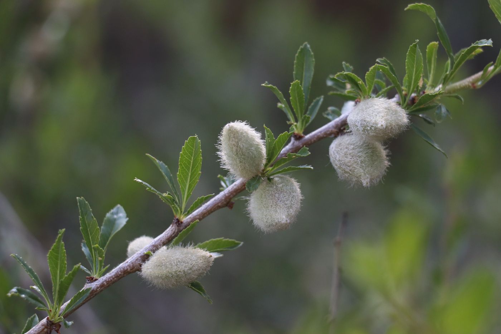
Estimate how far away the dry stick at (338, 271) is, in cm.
62.5
